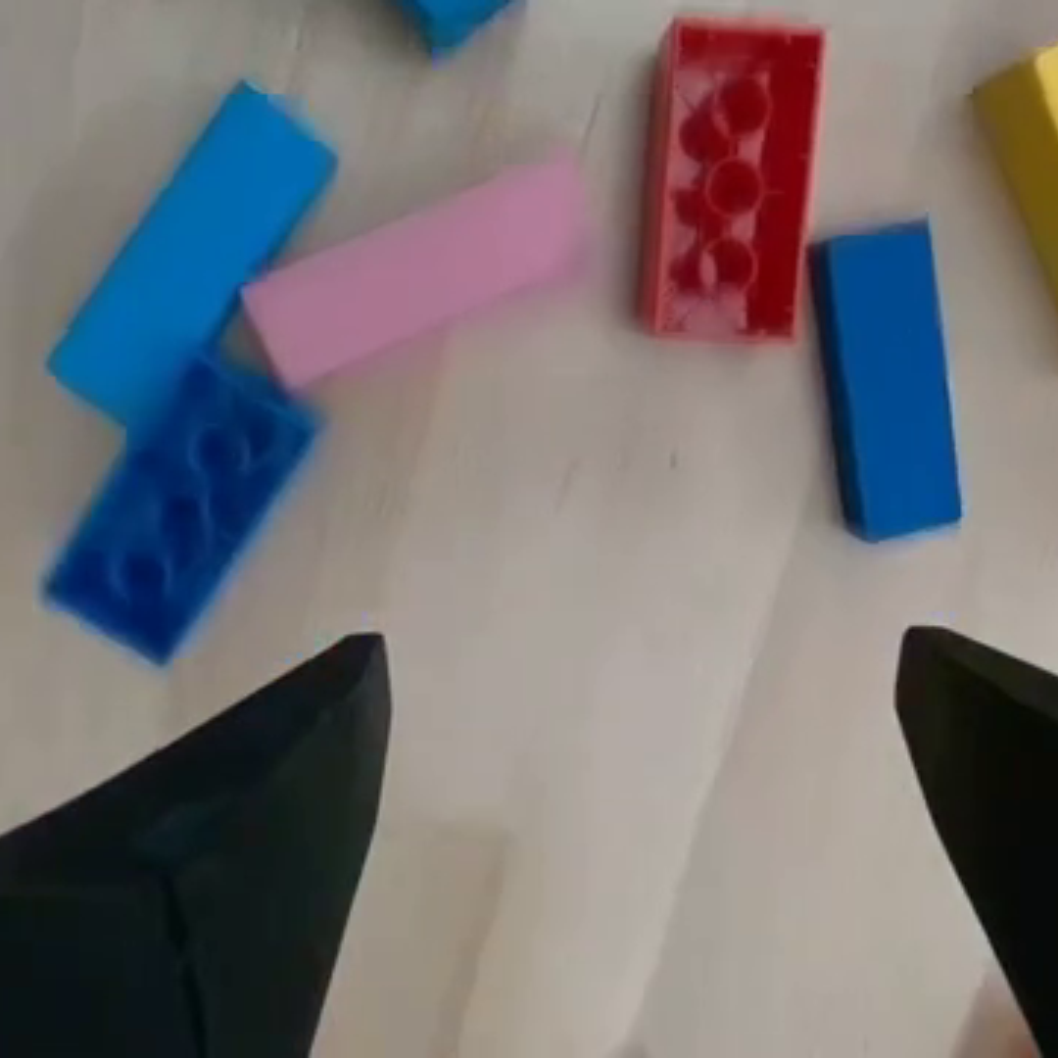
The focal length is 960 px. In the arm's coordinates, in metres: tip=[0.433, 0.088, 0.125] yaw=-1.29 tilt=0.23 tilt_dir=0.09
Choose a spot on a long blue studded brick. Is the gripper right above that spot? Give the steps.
Long blue studded brick: at (251, 177)
Where the gripper would land: (565, 536)
Offset right in the picture ≈ -0.068 m
Offset up in the picture ≈ 0.079 m
Picture right, in the arm's axes = (cos(yaw), sin(yaw)) = (cos(-1.29), sin(-1.29)) = (0.277, -0.961)
Picture up, in the arm's axes = (-sin(yaw), cos(yaw)) = (0.961, 0.277)
Move = offset right × picture right + offset up × picture up = -0.068 × (0.277, -0.961) + 0.079 × (0.961, 0.277) = (0.057, 0.087) m
New position = tip + move = (0.433, 0.088) + (0.057, 0.087) = (0.490, 0.175) m
Distance to move = √(0.057² + 0.087²) = 0.104 m
Lined up (within 0.02 m)? 0.104 ≥ 0.02, so no
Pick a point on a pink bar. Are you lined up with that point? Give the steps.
Pink bar: at (495, 245)
Where the gripper would land: (565, 536)
Offset right in the picture ≈ -0.017 m
Offset up in the picture ≈ 0.066 m
Picture right, in the arm's axes = (cos(yaw), sin(yaw)) = (cos(-1.29), sin(-1.29)) = (0.277, -0.961)
Picture up, in the arm's axes = (-sin(yaw), cos(yaw)) = (0.961, 0.277)
Move = offset right × picture right + offset up × picture up = -0.017 × (0.277, -0.961) + 0.066 × (0.961, 0.277) = (0.059, 0.035) m
New position = tip + move = (0.433, 0.088) + (0.059, 0.035) = (0.492, 0.123) m
Distance to move = √(0.059² + 0.035²) = 0.069 m
Lined up (within 0.02 m)? 0.069 ≥ 0.02, so no
